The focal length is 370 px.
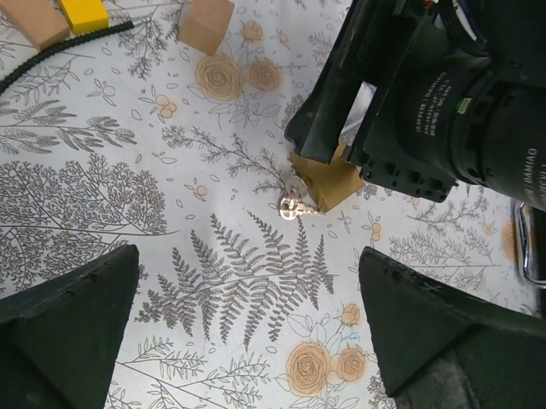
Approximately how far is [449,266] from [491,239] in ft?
0.243

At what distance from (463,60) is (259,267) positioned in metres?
0.183

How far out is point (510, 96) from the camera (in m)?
0.144

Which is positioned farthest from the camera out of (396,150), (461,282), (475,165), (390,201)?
(461,282)

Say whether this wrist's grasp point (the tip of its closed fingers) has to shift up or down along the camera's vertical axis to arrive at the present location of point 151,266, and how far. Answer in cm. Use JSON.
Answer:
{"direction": "down", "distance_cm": 2.2}

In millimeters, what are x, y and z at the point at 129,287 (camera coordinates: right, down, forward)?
(-55, 32, 136)

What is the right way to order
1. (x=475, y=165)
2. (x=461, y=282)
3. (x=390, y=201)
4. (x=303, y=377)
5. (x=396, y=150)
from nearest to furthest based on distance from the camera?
(x=475, y=165) < (x=396, y=150) < (x=303, y=377) < (x=390, y=201) < (x=461, y=282)

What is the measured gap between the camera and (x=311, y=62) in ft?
1.090

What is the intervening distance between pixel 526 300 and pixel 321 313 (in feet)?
0.880

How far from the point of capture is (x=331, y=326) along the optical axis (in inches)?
11.79

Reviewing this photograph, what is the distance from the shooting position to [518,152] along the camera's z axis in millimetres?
139

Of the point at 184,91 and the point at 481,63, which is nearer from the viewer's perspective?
the point at 481,63

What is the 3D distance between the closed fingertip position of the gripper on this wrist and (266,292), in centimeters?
13.8

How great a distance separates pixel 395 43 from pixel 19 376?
8.26 inches

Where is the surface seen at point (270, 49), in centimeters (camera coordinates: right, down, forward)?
(-0.2, -13.2, 31.5)

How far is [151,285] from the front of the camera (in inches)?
9.51

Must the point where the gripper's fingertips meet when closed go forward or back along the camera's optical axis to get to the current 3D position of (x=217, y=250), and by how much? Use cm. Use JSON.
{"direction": "forward", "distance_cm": 11.7}

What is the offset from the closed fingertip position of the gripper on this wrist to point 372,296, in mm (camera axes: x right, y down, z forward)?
(47, 13, -14)

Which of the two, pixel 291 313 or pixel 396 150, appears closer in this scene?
pixel 396 150

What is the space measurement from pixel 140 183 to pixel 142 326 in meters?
0.096

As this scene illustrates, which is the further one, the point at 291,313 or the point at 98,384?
the point at 291,313

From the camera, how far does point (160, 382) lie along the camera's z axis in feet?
0.769

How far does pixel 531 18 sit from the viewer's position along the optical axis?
0.350ft

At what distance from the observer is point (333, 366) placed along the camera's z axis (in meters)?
0.295

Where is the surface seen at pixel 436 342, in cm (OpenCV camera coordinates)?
(3.9, 3.3, 8.9)

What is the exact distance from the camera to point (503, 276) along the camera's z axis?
1.328 feet

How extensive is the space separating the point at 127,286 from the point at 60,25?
7.62 inches
